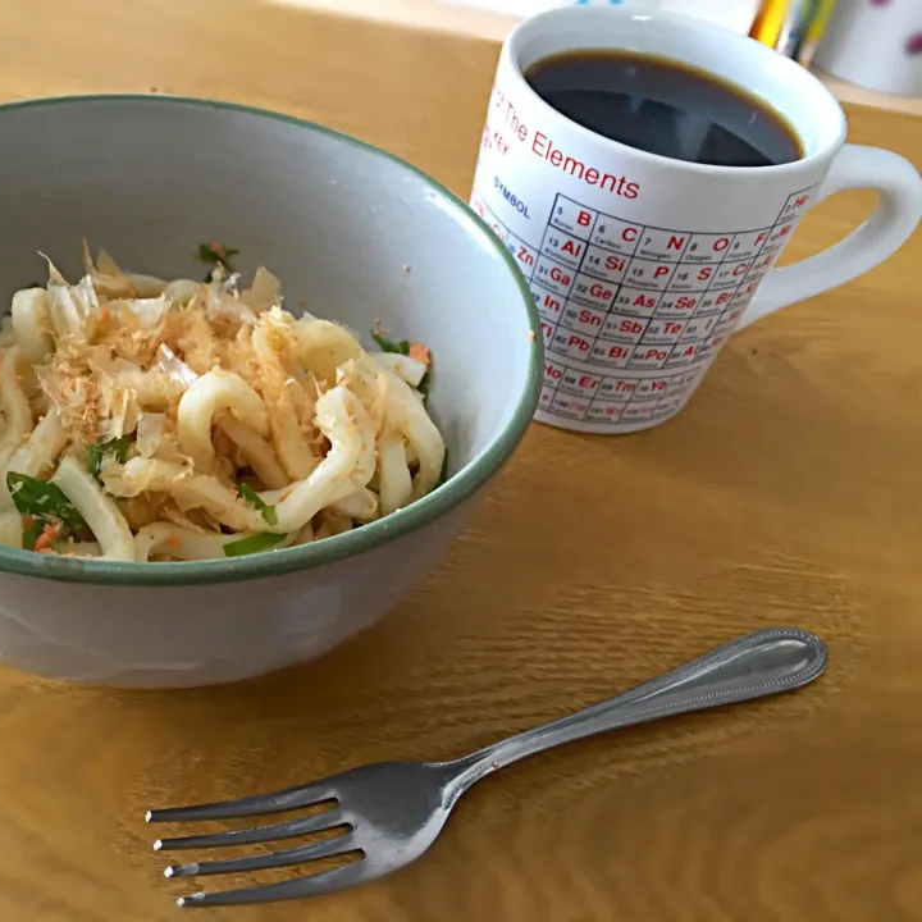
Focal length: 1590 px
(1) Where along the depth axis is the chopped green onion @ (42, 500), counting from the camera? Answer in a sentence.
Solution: The depth is 358 millimetres.
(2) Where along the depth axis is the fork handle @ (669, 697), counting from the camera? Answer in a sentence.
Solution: The depth is 360 millimetres.
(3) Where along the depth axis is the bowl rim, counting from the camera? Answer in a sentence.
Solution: The depth is 289 millimetres.
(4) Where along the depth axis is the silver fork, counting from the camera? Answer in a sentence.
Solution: The depth is 338 millimetres.
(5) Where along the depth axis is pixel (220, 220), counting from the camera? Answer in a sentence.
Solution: The depth is 425 millimetres.
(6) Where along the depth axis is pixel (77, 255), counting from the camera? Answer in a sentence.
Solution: The depth is 428 millimetres.
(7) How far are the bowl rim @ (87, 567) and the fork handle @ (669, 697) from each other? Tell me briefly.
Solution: ~145 millimetres
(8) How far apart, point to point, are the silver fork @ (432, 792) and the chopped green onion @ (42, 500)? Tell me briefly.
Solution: Close to 108 millimetres.
